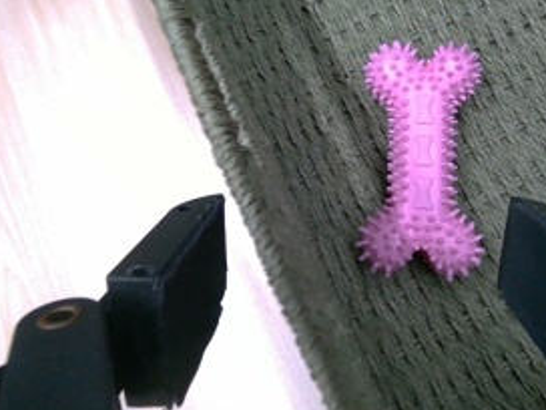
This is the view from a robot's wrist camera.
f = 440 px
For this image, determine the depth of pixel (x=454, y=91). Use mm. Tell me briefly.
The range from the camera to pixel (x=454, y=91) is 205mm.
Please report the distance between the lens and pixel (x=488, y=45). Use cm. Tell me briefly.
Pixel (x=488, y=45) has a depth from the camera of 22.9cm.
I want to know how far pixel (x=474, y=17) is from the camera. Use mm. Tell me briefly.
The estimated depth of pixel (x=474, y=17) from the camera is 233mm.
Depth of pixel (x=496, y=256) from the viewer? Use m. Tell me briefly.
Pixel (x=496, y=256) lies at roughly 0.213m from the camera.
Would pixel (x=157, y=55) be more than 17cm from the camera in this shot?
yep
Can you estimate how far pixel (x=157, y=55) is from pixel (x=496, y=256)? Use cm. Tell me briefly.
Measured in 3D, the distance from pixel (x=496, y=256) to pixel (x=157, y=55) is 23.4cm.
